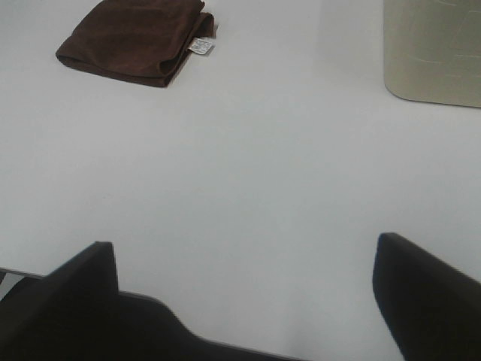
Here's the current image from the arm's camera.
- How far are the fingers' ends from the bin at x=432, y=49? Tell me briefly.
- Around 32.4 centimeters to the bin at x=432, y=49.
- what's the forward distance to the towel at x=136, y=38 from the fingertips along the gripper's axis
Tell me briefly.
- The towel at x=136, y=38 is 42.1 centimeters ahead.
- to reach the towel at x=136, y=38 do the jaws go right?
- no
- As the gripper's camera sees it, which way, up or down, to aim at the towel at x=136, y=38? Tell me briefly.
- The answer is up.
